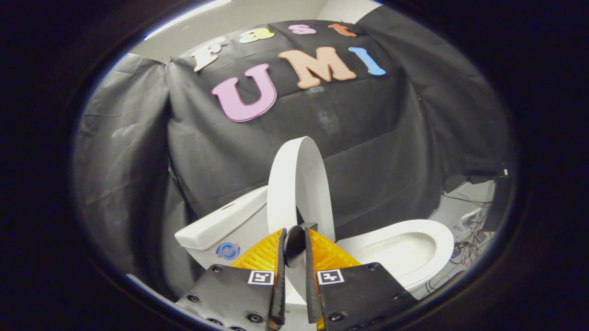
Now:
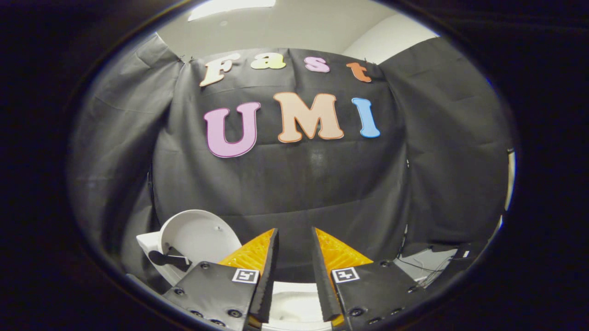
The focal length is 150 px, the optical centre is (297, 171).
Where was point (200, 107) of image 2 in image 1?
[203, 87]
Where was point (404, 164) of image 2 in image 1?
[416, 97]
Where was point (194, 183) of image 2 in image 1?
[224, 155]
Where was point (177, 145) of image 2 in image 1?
[192, 128]
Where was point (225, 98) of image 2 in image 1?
[228, 70]
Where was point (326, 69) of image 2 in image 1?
[313, 31]
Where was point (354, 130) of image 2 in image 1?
[363, 71]
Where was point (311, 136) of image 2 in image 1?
[328, 79]
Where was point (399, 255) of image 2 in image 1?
[443, 191]
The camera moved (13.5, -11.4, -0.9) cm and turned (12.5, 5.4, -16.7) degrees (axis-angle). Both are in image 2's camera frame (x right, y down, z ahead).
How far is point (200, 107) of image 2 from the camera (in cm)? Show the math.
Same point in image 1: (203, 87)
Lens distortion: too large to triangulate
Depth by eye ≈ 62.3 cm
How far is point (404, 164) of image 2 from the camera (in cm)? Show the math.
Same point in image 1: (416, 97)
Lens distortion: too large to triangulate
Depth by eye ≈ 81.4 cm
